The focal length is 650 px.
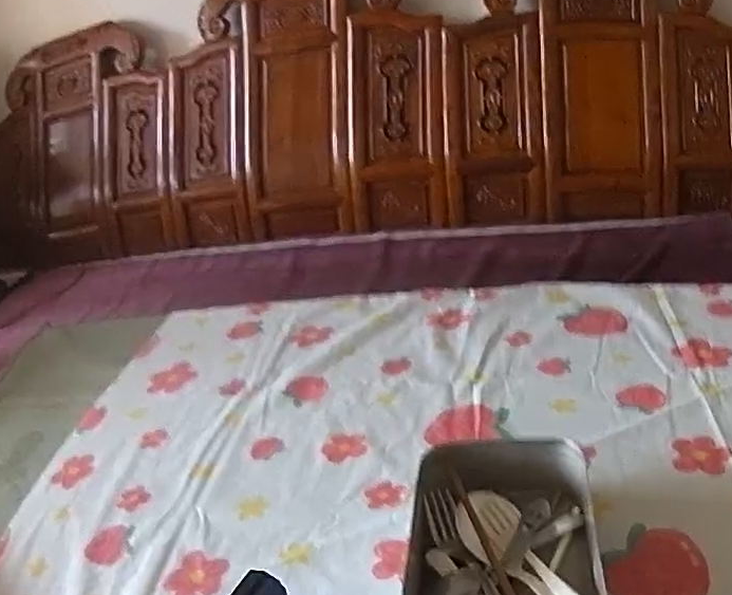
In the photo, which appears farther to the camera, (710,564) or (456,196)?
(456,196)

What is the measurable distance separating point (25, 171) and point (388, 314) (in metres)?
1.484

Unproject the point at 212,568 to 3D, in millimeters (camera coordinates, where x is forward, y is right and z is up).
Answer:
(477, -132, -205)

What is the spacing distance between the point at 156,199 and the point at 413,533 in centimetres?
144.3

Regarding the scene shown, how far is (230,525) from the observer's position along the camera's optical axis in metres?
0.518

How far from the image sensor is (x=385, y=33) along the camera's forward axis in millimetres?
1441

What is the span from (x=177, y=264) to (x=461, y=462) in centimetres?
119.6

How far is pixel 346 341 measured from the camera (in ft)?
2.569

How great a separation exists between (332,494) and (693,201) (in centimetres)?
117.5

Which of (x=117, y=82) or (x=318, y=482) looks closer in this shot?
(x=318, y=482)

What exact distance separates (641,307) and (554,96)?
2.552 ft

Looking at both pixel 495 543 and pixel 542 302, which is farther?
pixel 542 302

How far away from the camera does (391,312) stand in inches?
33.03

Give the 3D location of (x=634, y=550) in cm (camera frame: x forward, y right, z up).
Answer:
(41.3, 18.8, -18.2)

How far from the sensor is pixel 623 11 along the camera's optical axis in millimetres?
1293

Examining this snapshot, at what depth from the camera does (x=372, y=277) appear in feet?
4.118

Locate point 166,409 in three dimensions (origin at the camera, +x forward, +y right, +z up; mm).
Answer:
(713, -233, -118)

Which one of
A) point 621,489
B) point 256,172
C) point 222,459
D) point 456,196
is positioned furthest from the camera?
point 256,172

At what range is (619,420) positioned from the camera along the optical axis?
55.5 centimetres

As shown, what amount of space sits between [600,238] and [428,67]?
560 mm

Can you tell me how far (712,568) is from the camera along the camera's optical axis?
376 millimetres

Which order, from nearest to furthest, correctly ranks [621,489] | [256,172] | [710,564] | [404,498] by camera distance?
[710,564] → [621,489] → [404,498] → [256,172]

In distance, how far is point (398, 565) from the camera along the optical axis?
0.446 metres
